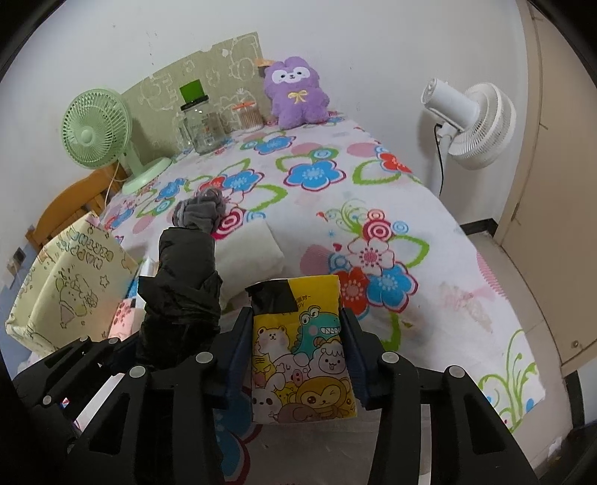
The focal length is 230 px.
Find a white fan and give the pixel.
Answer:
(474, 119)

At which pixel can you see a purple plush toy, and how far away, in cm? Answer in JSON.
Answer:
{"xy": [295, 91], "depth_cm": 42.6}

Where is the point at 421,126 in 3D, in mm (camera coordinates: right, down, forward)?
(425, -439, 605)

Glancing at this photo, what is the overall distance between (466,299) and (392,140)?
686 mm

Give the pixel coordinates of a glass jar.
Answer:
(202, 125)

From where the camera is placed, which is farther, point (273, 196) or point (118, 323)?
point (273, 196)

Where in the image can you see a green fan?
[97, 129]

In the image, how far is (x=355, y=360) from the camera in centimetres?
8.2

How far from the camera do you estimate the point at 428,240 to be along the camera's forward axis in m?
0.180

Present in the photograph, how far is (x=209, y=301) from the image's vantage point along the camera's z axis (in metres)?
0.121

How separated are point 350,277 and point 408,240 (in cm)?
6.5

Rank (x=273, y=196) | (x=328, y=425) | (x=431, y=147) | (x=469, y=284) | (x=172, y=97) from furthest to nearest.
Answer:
(x=431, y=147) → (x=172, y=97) → (x=273, y=196) → (x=469, y=284) → (x=328, y=425)

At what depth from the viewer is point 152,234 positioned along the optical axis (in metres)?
0.293

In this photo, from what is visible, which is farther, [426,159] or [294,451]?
[426,159]

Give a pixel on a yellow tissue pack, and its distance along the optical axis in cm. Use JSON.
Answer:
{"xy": [302, 336], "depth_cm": 10.0}

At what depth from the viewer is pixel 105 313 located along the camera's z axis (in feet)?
0.578

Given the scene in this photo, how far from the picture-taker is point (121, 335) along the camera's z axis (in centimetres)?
16.7

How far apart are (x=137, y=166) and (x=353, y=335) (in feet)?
2.258

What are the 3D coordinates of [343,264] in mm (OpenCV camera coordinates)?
(38, 7, 184)

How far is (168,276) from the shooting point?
113mm

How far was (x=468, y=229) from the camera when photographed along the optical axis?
99.2cm

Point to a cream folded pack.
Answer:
[250,254]

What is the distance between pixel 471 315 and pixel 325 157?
28.7 cm
